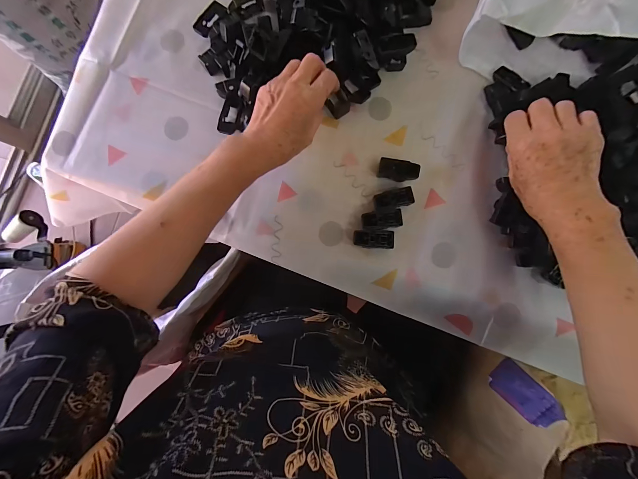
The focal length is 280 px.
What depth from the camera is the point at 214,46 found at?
36.5 centimetres

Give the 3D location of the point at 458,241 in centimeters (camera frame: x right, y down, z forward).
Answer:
(17.8, 0.2, 36.0)

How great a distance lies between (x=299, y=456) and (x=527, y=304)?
31.8cm

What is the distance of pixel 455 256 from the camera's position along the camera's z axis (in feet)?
1.168

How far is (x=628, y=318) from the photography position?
0.229 metres

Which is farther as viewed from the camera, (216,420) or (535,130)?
(535,130)

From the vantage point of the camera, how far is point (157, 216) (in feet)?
0.858

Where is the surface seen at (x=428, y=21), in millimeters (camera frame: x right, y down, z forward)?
(149, -297, 385)

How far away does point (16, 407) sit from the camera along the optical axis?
166 millimetres

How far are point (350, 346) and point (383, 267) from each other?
0.111 meters

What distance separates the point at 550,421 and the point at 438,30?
0.512 m

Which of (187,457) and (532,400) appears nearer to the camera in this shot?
(187,457)

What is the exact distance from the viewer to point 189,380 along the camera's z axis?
25.8 centimetres

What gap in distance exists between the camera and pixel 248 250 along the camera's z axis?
0.369 m

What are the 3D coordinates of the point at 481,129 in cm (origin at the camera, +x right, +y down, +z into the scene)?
(21.5, -14.6, 37.4)

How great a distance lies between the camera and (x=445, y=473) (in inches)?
8.92

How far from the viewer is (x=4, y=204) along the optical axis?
939 mm

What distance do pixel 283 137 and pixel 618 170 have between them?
37.4 cm

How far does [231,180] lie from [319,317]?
0.223 metres

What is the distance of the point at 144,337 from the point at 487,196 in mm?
426

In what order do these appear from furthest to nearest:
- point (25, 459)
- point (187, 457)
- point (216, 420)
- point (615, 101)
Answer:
point (615, 101)
point (216, 420)
point (187, 457)
point (25, 459)

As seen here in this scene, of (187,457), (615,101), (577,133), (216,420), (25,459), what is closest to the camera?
(25,459)

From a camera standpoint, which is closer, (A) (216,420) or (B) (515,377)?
(A) (216,420)
